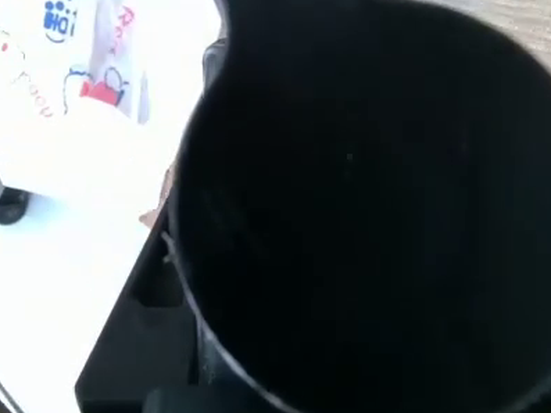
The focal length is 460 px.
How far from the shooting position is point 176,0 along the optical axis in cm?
37.7

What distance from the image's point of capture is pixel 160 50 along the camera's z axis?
38.9 centimetres

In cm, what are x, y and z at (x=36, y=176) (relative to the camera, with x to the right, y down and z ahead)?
(-20.8, -2.6, 38.1)

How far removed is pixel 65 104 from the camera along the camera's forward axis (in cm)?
43.4

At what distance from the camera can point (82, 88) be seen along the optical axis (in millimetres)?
441

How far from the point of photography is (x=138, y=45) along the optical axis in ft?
1.346

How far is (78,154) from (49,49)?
0.120 m

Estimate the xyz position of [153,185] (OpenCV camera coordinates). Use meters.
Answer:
(-0.107, -0.019, 0.390)

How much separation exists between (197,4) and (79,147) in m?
0.173

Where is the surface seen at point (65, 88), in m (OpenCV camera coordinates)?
(-0.211, -0.120, 0.437)

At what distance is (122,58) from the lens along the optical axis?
422 mm

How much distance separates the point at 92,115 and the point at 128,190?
0.092 meters

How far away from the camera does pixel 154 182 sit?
38.9 cm

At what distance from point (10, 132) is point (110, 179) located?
0.102 m

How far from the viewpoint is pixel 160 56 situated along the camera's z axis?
0.389 meters

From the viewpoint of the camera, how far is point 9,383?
5.670ft
